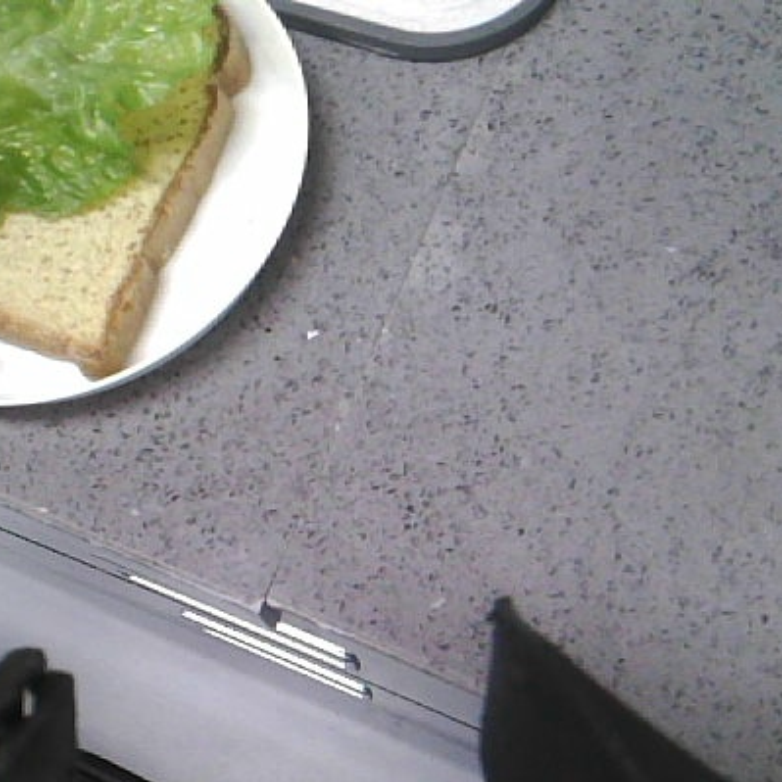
Operator: Which way should I jog the tool to line it up with the lettuce near (8, 118), left or right? Reply in plain English.
Robot: The lateral correction needed for the lettuce near (8, 118) is to the left.
Operator: What's the depth of the lettuce near (8, 118) in this frame? Reply in plain English.
Robot: The depth at the lettuce near (8, 118) is 30.6 cm.
Operator: Vertical offset of the lettuce near (8, 118) w.r.t. gripper axis, end-effector frame. Reply in plain English.
Robot: In the gripper frame, the vertical correction needed to align with the lettuce near (8, 118) is 6.1 cm up.
